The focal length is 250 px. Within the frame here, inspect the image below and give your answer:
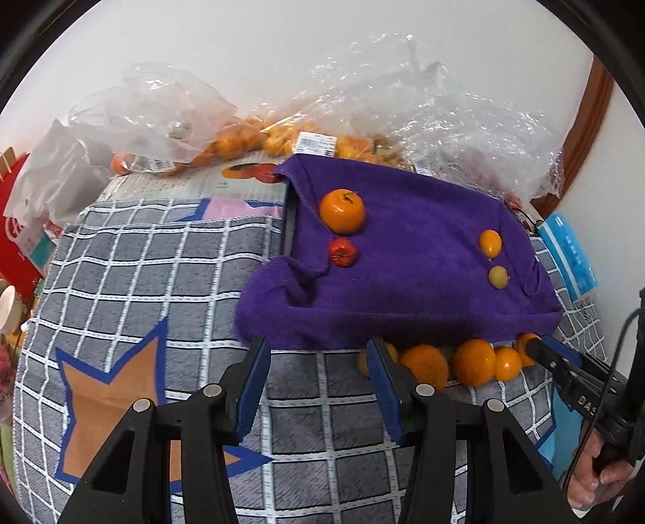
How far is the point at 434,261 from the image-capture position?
237mm

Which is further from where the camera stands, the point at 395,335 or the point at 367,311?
the point at 367,311

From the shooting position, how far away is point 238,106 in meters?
0.320

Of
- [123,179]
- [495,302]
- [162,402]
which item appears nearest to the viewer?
[162,402]

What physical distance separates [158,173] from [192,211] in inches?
4.84

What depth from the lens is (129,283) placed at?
6.92 inches

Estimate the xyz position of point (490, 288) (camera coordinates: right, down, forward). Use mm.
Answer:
(192, 9, 229)

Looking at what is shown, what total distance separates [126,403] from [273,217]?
8.28 inches

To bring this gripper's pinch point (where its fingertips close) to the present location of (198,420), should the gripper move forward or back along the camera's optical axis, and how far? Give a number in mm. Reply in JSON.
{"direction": "back", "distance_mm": 72}

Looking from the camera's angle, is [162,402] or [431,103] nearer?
[162,402]

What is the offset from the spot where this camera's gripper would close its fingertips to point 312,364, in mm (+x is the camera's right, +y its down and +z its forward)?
(-4, 24, 35)

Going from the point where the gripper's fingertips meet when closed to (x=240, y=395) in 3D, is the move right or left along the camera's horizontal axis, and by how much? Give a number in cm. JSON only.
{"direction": "left", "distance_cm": 2.6}

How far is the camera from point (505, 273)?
0.219 metres

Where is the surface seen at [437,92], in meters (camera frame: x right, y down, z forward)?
(0.177, -0.277, 0.256)

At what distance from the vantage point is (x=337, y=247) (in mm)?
201

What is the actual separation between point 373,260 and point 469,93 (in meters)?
0.284

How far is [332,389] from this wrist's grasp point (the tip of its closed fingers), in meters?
0.048

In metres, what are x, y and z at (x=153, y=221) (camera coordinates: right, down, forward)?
(-0.175, -0.062, 0.217)

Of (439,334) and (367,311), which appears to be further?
(367,311)

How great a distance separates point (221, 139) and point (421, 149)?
10.88 inches

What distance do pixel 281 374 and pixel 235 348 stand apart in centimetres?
3.6

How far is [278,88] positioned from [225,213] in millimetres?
239

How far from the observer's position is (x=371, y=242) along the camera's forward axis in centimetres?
23.7

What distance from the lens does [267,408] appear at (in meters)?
0.140

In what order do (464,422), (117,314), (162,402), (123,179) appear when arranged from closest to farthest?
1. (464,422)
2. (162,402)
3. (117,314)
4. (123,179)

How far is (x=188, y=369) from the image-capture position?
0.473ft

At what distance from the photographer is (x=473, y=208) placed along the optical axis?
0.295 meters
